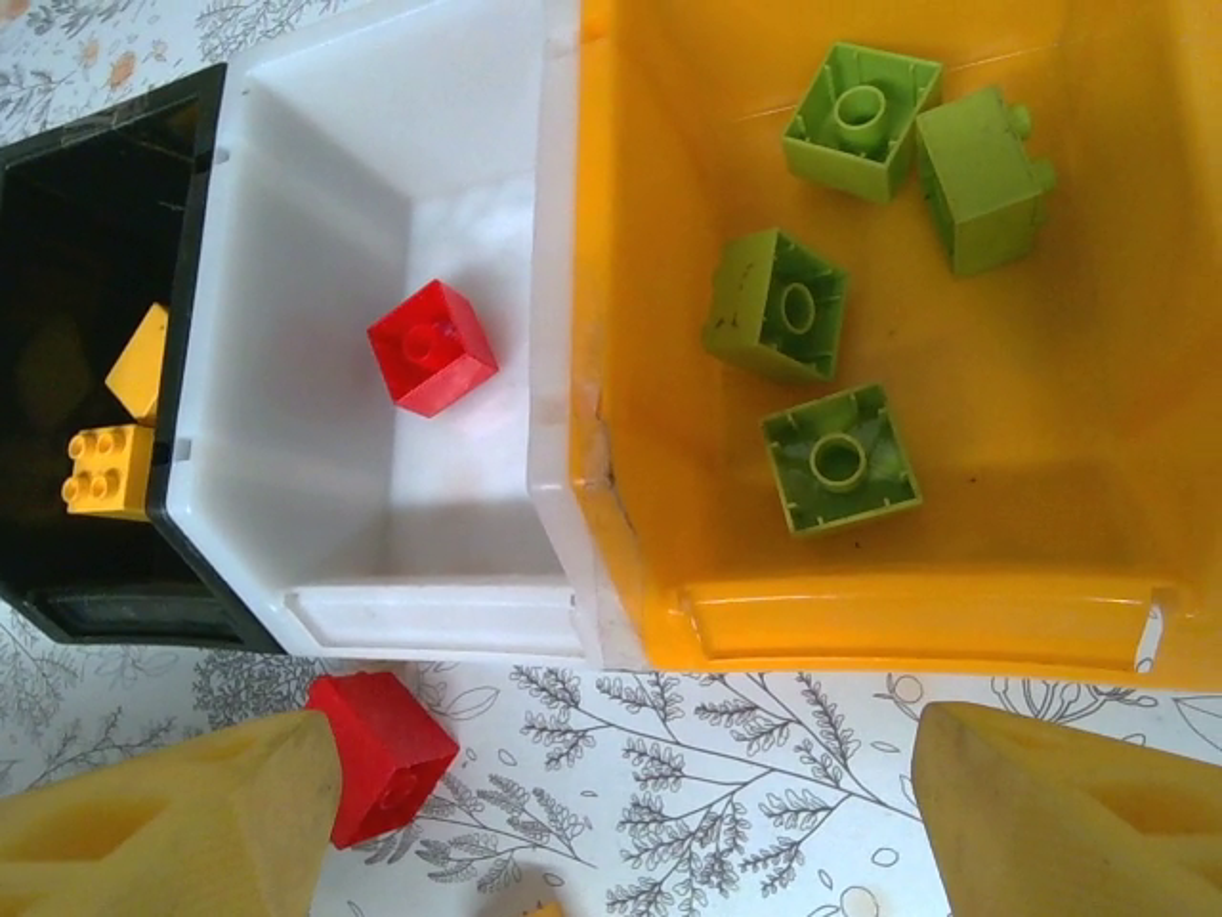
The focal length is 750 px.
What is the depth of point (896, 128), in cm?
19.7
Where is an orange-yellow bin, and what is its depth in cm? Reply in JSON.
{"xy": [898, 621], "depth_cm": 15.8}
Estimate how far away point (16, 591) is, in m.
0.26
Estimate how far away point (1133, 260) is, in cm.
15.4
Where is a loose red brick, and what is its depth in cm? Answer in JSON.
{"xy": [382, 751], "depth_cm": 21.3}
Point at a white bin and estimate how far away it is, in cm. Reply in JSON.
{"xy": [323, 153], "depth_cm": 24.5}
